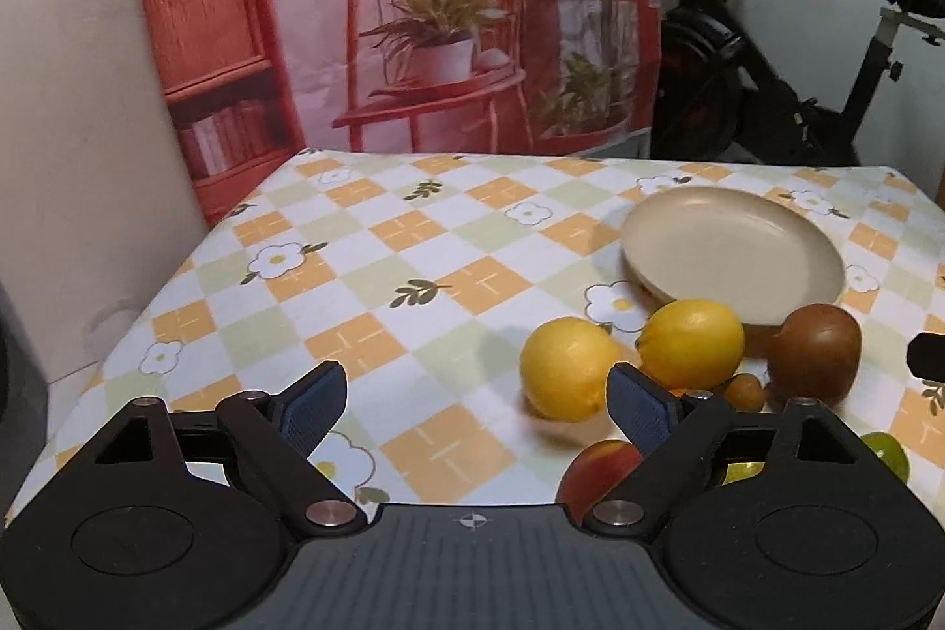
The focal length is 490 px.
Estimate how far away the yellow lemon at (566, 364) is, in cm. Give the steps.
Real size ≈ 5.7 cm
Edge pixels: (548, 418), (583, 319)
Size in the image = √((583 - 548)² + (418 - 319)²) = 105 px
Depth = focal length × real size / size in the image = 490 × 5.7 / 105 = 26.6 cm
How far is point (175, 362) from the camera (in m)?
0.316
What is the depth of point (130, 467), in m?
0.061
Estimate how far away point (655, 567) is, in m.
0.049
